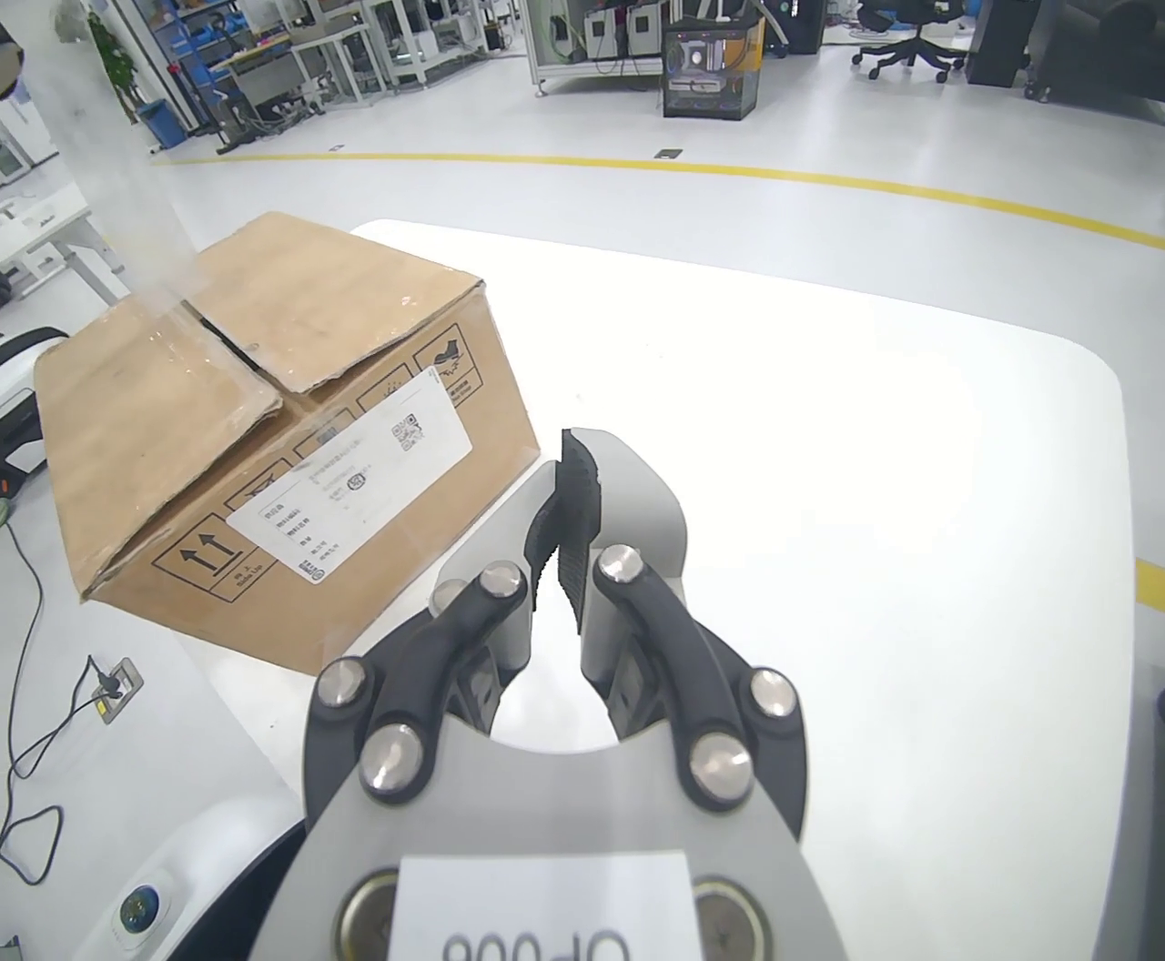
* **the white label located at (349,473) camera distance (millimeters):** 241
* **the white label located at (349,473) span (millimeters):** 127
